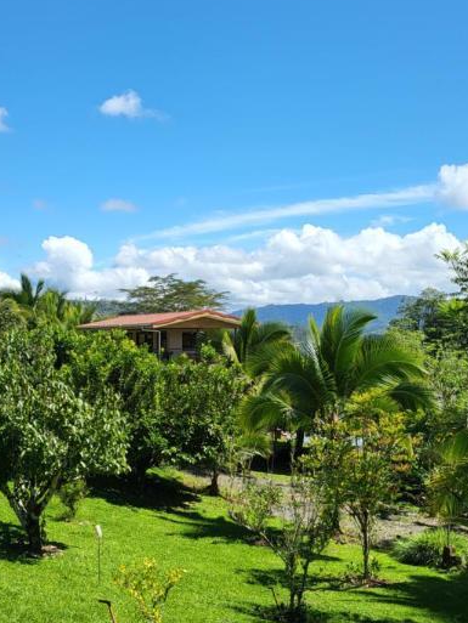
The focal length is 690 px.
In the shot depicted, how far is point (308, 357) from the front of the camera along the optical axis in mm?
20339

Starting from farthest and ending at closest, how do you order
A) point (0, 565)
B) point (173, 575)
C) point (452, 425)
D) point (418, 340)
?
point (418, 340), point (452, 425), point (0, 565), point (173, 575)

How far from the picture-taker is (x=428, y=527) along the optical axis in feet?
73.4

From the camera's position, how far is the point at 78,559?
40.7ft

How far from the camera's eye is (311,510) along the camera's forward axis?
12.6 metres

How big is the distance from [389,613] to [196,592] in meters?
3.80

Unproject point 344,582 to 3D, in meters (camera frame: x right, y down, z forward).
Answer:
(2.57, 6.27, 15.34)

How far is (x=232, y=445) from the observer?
68.7 ft

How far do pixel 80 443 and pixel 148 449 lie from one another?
10.3 m

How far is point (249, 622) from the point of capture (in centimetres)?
1031

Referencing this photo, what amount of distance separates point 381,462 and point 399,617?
3027 millimetres

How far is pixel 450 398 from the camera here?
24.0 meters

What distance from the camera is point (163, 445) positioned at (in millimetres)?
22053

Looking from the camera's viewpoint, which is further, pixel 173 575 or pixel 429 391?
pixel 429 391

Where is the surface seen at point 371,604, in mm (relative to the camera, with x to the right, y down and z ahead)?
(2786, 5925, 13387)

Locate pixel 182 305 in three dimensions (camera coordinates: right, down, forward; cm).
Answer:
(-535, -47, 7185)

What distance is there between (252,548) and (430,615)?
553 centimetres

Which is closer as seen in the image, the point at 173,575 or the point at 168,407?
the point at 173,575

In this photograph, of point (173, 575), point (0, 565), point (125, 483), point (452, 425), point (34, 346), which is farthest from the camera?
point (125, 483)

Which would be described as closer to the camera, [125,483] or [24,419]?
[24,419]

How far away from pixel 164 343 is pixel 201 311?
3.17m

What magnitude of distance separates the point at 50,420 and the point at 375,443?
6571 mm

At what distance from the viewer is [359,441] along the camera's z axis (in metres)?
14.4
